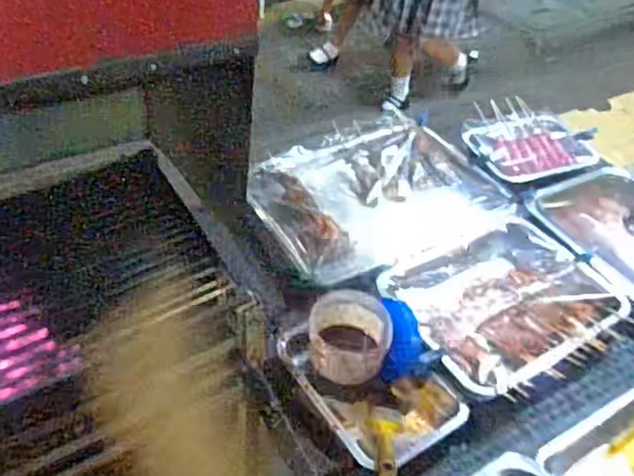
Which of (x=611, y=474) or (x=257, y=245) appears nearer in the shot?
(x=611, y=474)

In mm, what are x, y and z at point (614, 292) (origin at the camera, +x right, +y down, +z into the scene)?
(489, 88, 1091)

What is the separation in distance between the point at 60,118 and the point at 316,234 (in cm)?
49.9

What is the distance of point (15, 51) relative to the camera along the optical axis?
33.60 inches

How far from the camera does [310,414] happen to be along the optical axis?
3.005 feet

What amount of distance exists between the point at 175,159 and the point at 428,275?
18.40 inches

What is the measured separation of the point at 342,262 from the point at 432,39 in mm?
1859

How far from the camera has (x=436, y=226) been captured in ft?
4.04

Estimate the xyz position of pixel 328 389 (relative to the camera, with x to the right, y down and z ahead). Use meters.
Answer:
(0.015, 0.222, 0.954)

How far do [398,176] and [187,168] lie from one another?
48.6cm

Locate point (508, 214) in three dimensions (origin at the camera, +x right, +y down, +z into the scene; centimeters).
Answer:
(37.1, -4.8, 125.9)

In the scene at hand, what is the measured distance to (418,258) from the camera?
1.10m

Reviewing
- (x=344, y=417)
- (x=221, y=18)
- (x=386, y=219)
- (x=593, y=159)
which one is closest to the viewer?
(x=344, y=417)

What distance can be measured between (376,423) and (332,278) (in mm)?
274

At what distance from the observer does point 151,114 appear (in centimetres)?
100.9

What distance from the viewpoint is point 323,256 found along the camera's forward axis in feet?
3.77

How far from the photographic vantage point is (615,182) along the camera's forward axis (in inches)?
53.21

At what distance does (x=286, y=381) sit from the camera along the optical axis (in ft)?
3.08

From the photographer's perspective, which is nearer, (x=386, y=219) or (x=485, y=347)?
(x=485, y=347)

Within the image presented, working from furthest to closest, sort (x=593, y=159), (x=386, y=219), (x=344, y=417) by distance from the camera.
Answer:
(x=593, y=159) > (x=386, y=219) > (x=344, y=417)

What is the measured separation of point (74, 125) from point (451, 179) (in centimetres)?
76.3

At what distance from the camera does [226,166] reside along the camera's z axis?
1.08 metres

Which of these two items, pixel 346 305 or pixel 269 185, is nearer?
pixel 346 305
